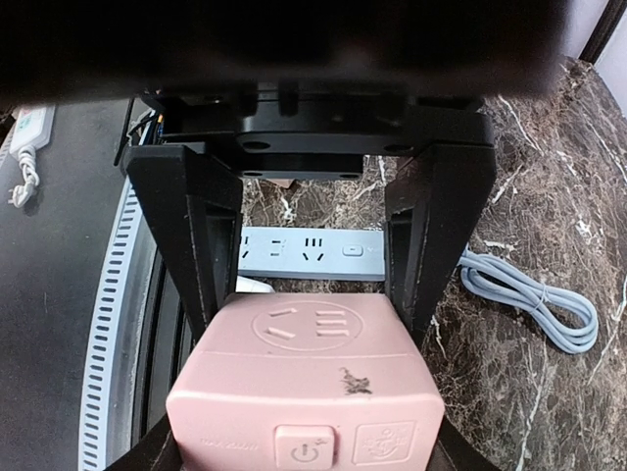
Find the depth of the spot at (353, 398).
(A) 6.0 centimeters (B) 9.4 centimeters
(A)

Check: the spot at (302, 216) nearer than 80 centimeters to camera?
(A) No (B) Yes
(B)

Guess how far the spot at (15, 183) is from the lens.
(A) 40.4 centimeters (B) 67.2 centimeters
(A)

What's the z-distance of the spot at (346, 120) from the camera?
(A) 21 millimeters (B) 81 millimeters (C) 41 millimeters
(B)

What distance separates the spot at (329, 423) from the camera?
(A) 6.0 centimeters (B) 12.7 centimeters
(A)

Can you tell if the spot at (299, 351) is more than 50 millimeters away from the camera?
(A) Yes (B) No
(A)

